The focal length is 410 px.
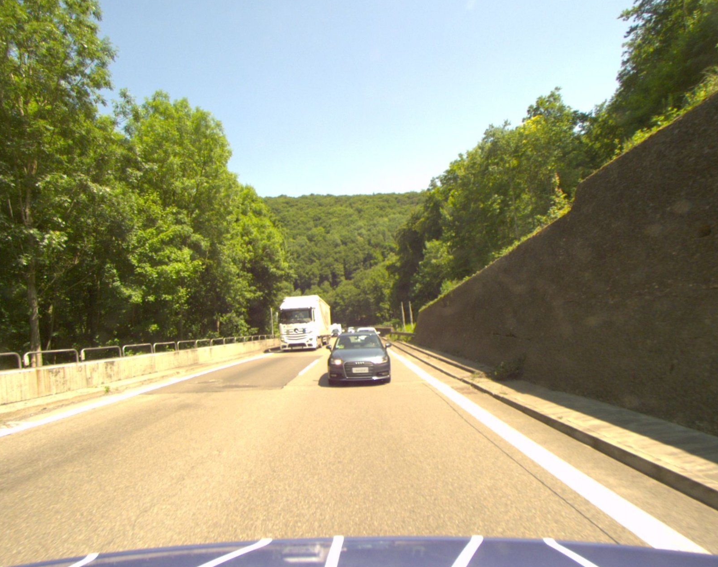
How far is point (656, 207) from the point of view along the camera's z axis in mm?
6830

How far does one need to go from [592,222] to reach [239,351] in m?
21.5

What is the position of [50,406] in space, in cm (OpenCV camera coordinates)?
(-696, 277, 864)

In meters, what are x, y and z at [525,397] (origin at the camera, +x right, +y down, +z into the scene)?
(3.19, 2.21, 7.85)

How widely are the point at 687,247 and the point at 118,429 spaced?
9.31 m

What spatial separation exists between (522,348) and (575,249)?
8.53ft

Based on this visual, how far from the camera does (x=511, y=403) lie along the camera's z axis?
728 cm

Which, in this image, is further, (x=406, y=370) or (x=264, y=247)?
(x=264, y=247)

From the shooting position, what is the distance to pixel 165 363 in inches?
611

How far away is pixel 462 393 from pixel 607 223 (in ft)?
14.2

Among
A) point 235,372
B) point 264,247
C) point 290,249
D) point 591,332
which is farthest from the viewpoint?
point 290,249

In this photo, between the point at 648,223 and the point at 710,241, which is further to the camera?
the point at 648,223

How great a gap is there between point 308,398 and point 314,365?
8.33 m

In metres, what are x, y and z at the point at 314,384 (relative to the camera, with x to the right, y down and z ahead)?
(-1.33, 2.99, 11.66)

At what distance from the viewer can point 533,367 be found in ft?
29.8

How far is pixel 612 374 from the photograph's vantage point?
649 cm

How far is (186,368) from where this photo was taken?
17014mm

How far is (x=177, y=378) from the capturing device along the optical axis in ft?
48.6

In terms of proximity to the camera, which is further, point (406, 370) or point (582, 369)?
point (406, 370)

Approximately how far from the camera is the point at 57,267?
1645 cm

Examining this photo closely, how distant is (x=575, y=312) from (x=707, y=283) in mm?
2916

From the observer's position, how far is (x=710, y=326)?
5081mm

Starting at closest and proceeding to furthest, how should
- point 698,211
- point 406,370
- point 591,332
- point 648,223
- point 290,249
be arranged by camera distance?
point 698,211, point 648,223, point 591,332, point 406,370, point 290,249
